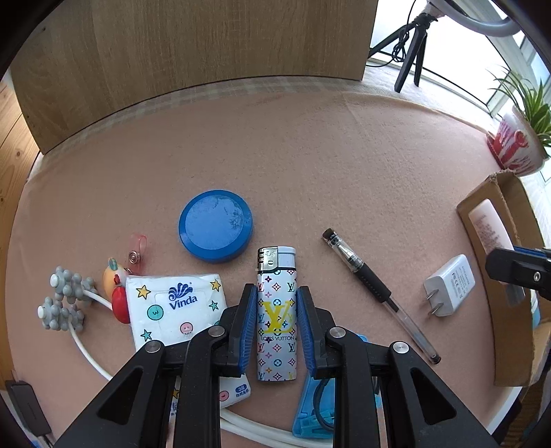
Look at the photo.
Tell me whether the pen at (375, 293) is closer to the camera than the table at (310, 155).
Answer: Yes.
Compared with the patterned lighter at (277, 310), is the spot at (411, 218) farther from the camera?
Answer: Yes.
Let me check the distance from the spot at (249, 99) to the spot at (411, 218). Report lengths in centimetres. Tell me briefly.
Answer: Straight-line distance, the spot at (249, 99) to the spot at (411, 218): 21.1cm.
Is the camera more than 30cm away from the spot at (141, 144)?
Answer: No.
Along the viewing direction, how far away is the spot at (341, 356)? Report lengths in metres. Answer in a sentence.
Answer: Measured from the camera, the spot at (341, 356) is 0.065m away.
